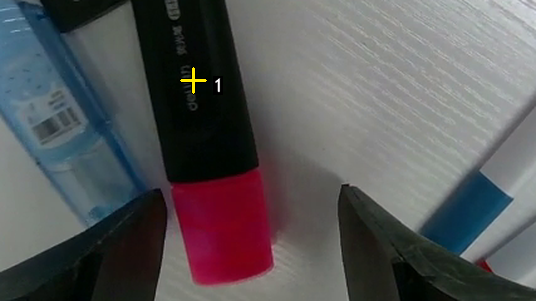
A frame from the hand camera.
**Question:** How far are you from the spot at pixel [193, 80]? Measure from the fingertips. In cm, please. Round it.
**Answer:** About 4 cm

